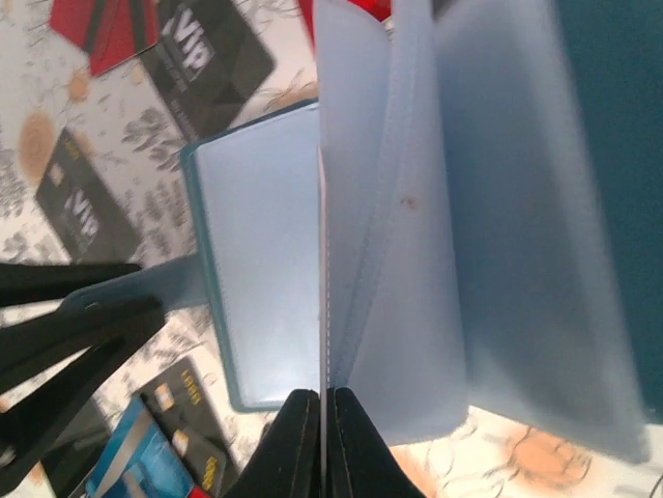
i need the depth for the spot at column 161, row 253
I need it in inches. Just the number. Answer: 8.0
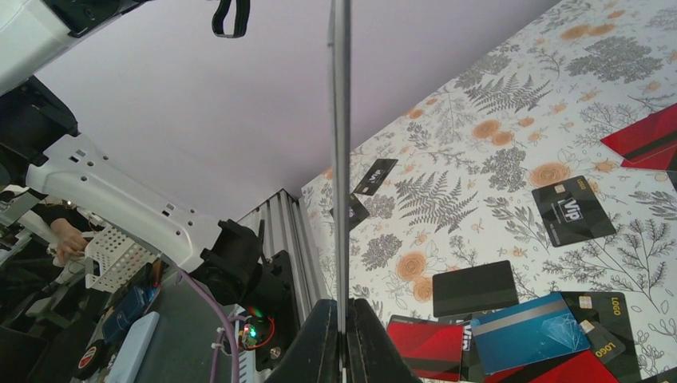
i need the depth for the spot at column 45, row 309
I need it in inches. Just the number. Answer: 70.5
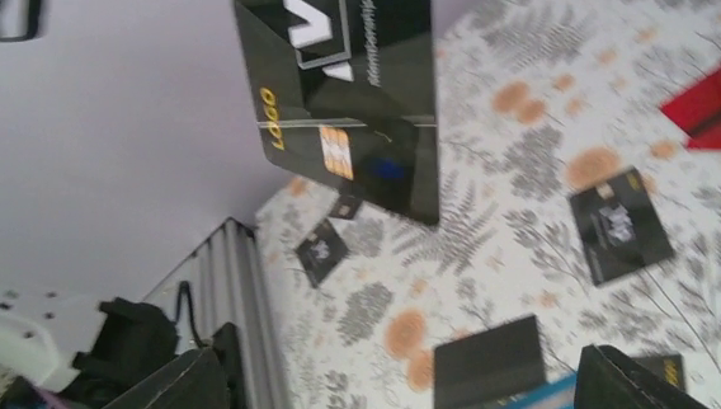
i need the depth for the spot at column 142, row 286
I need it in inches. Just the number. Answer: 31.9
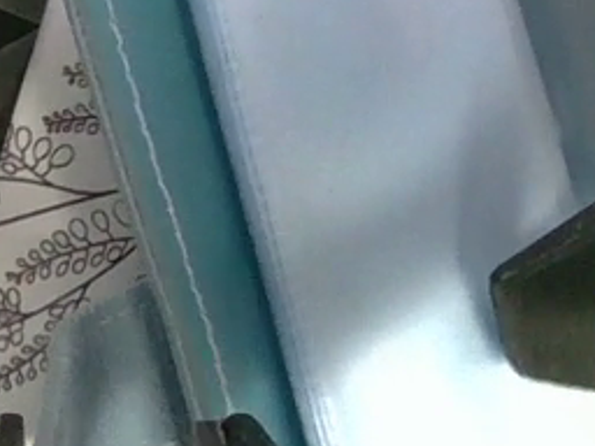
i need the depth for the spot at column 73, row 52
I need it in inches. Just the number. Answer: 4.7
